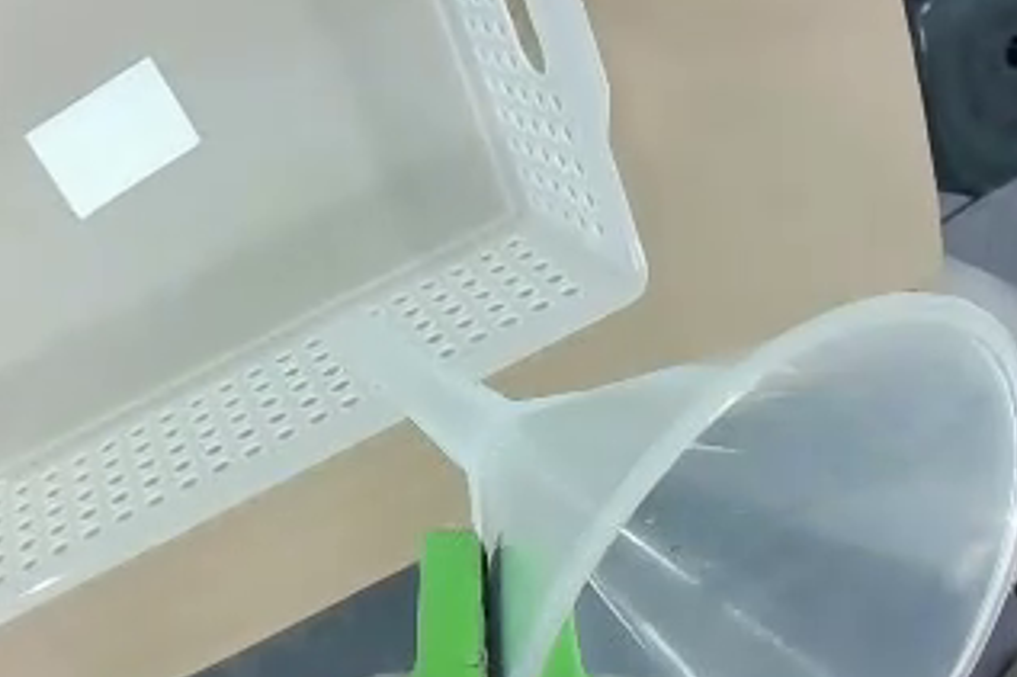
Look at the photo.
Is it the funnel or the white label that's farther from the camera? Tell me briefly. Probably the white label.
What's the white label's width? Answer in a sentence. I'd estimate 35 mm.
What would the white label measure tip to tip? Tell me briefly. Approximately 51 mm.
Straight-line distance, the funnel at (806, 518) to the white label at (117, 139)? Answer in a sentence. My estimate is 290 mm.
